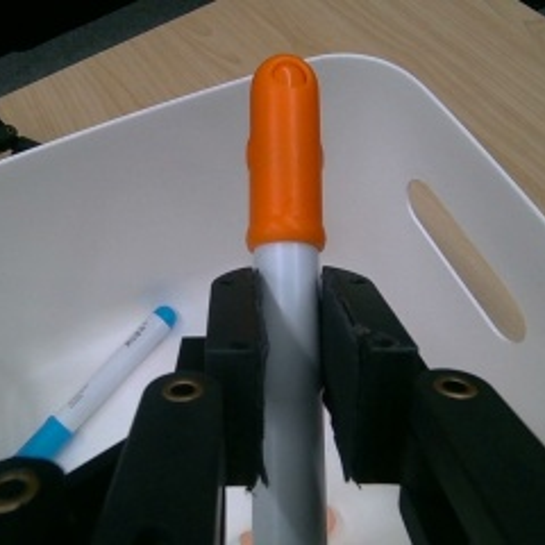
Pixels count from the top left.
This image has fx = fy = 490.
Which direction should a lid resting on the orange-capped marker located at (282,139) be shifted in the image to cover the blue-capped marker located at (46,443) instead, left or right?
Left

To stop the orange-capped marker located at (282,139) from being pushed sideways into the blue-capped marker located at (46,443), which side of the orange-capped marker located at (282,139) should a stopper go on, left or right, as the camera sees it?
Left

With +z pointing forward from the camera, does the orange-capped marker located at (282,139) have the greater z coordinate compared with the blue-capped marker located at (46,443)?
No

